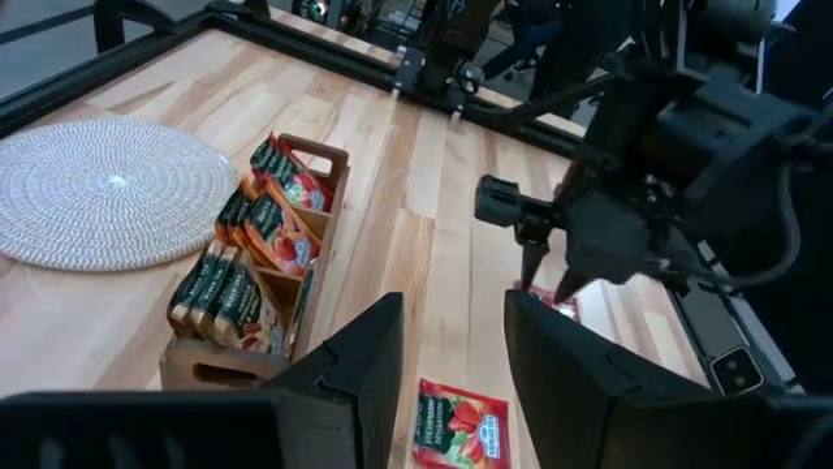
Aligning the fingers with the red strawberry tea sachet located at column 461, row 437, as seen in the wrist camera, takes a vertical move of 18.6 centimeters down.
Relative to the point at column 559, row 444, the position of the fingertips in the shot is higher.
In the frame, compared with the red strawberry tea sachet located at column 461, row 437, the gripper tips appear higher.
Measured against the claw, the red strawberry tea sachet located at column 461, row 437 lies right.
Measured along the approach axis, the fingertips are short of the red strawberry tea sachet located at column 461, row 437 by 14.3 centimeters.
